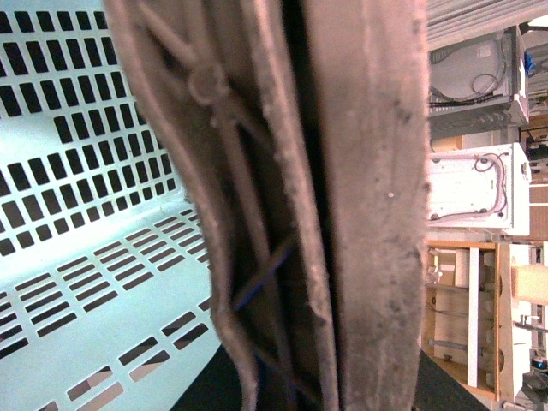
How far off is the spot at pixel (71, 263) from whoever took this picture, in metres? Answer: I'd estimate 0.288 m.
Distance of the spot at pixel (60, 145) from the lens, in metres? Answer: 0.264 m from the camera.
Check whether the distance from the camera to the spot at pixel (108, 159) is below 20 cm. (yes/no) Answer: No
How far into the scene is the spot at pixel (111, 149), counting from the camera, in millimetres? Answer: The camera is 294 mm from the spot at pixel (111, 149).
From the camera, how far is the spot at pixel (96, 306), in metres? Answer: Around 0.242 m.
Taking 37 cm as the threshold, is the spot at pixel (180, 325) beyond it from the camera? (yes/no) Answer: No
